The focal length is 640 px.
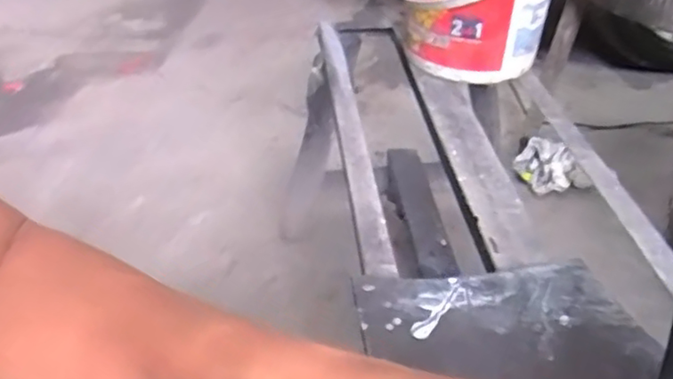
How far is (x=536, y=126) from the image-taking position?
1269 mm

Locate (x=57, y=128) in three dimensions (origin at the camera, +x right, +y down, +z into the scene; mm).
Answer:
(-694, -155, 1656)

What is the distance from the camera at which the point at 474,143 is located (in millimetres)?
663

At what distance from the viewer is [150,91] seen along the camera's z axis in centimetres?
177.3

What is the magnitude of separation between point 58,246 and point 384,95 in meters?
1.236

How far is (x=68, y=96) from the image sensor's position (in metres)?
1.846

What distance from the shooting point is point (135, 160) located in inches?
56.12

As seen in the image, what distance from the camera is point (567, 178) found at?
3.752 ft

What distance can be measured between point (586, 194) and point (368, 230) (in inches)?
28.17

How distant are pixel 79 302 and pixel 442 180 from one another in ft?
2.701

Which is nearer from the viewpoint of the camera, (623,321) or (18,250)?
(18,250)

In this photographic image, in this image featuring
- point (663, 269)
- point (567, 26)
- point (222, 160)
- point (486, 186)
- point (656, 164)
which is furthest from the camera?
point (222, 160)

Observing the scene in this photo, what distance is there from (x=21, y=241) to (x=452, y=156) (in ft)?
1.367

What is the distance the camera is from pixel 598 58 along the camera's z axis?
166.1 centimetres

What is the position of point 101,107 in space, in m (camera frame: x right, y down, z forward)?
(-0.621, -0.222, 1.753)

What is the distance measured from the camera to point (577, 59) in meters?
1.702

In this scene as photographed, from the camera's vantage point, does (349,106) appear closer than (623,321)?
No

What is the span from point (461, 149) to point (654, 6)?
1.485 feet

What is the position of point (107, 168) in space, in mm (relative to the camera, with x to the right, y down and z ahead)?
(-489, -47, 1419)

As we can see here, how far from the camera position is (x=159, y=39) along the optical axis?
2.145 m

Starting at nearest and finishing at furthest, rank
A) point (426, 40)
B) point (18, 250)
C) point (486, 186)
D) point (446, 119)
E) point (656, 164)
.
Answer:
point (18, 250) < point (486, 186) < point (446, 119) < point (426, 40) < point (656, 164)

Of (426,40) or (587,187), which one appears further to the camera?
(587,187)

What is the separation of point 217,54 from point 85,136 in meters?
0.489
